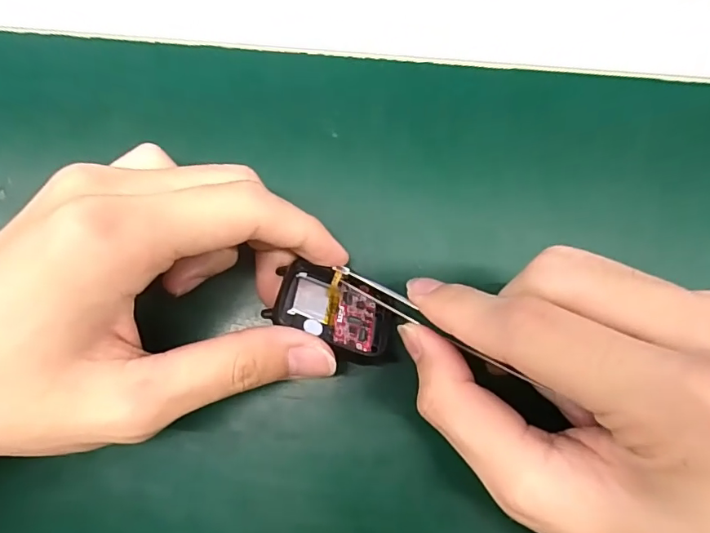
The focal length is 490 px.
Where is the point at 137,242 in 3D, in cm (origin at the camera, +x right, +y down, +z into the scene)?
(-6.0, -0.6, 13.2)

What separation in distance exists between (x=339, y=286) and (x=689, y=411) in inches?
4.58

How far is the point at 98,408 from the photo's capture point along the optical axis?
0.139 metres

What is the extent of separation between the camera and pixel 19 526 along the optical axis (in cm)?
18.4

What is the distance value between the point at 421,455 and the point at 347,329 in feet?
0.192

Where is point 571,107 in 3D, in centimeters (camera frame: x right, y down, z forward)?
(10.2, -7.5, 24.7)

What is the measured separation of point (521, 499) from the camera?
0.142 meters

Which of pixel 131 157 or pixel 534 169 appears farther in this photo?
pixel 534 169

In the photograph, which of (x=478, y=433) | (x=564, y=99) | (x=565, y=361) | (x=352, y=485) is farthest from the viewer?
(x=564, y=99)

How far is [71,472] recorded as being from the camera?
18.5cm

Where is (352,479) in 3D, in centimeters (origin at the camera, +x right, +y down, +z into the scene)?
(-0.1, 8.4, 18.6)

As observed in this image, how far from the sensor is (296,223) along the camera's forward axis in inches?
6.74

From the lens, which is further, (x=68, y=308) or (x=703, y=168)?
(x=703, y=168)

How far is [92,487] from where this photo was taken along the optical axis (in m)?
0.186

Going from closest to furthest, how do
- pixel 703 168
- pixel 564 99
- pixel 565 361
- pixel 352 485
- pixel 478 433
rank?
pixel 565 361
pixel 478 433
pixel 352 485
pixel 703 168
pixel 564 99

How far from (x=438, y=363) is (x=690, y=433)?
0.070 meters

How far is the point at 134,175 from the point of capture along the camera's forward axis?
156 mm

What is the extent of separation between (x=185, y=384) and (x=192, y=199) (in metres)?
0.057

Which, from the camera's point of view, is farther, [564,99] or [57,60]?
[564,99]

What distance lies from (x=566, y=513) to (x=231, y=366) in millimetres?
108

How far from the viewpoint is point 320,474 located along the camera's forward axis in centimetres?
18.7

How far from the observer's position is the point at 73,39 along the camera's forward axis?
22.1 cm
